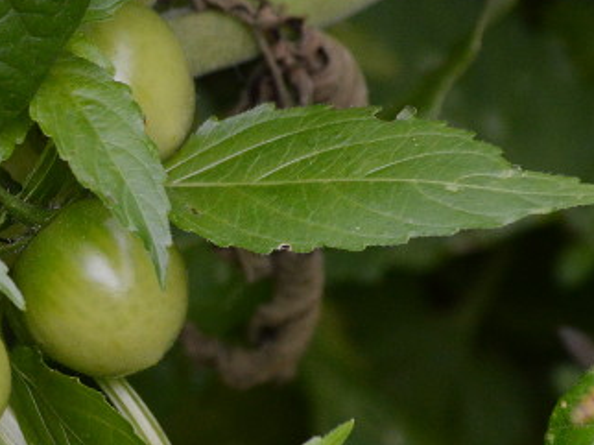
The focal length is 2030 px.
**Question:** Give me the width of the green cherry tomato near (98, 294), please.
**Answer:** Maybe 25 mm.

